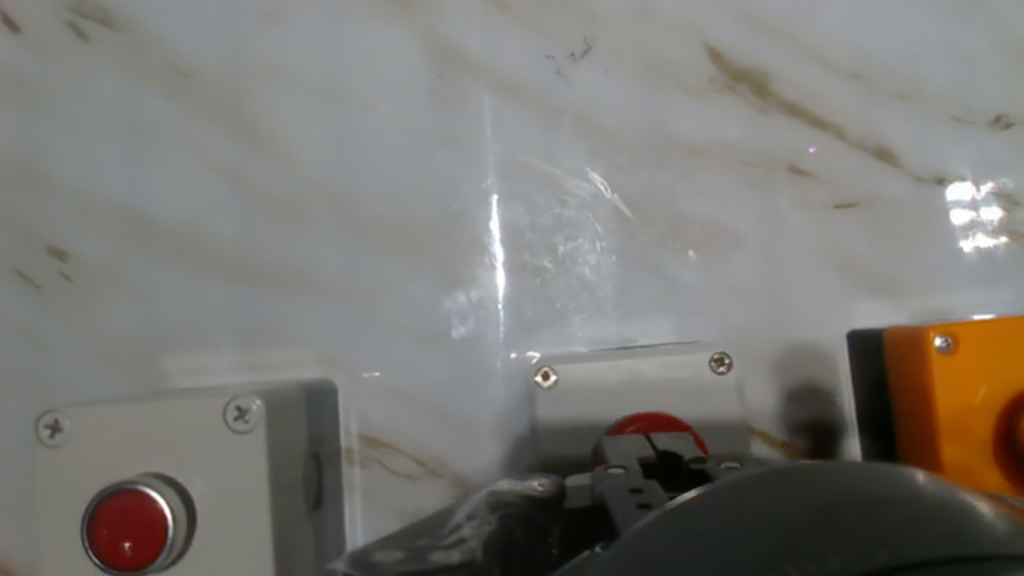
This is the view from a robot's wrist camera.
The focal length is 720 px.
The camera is 0.31 m above the table.
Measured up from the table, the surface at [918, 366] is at 0.06 m.
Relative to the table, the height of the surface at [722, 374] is 0.07 m.
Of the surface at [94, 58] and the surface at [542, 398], the surface at [94, 58] is lower.
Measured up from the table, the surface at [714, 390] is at 0.07 m.
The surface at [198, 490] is 0.08 m above the table.
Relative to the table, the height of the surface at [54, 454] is 0.09 m.
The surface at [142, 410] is 0.08 m above the table.
